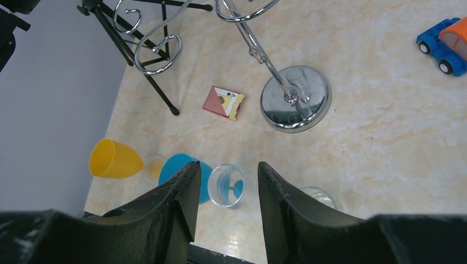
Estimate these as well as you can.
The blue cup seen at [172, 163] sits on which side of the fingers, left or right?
Left
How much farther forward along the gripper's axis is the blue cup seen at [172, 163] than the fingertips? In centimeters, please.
14.2 cm
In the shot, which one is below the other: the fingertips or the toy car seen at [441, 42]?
The fingertips
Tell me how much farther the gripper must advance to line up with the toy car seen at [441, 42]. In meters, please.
0.273 m
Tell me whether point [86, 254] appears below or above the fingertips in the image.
Below
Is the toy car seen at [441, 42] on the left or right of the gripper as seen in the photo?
Right
